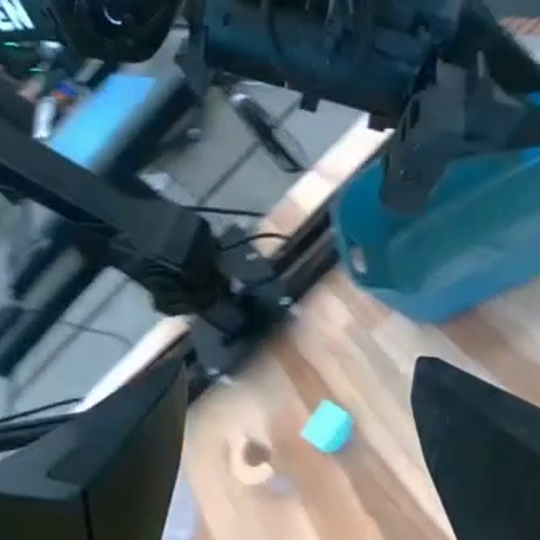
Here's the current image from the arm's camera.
Let's figure out how wide the blue block at (327, 433) is. Use mm. No need to be exact.
33 mm
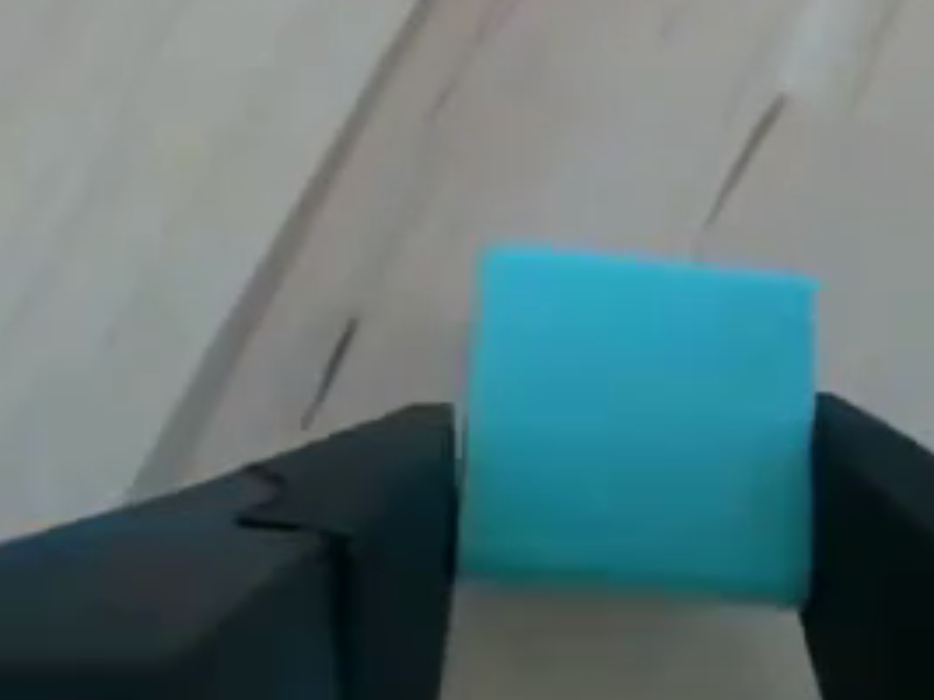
Let's figure out how wide the cyan block at (641, 376) is. Use mm. No need to be exact.
30 mm
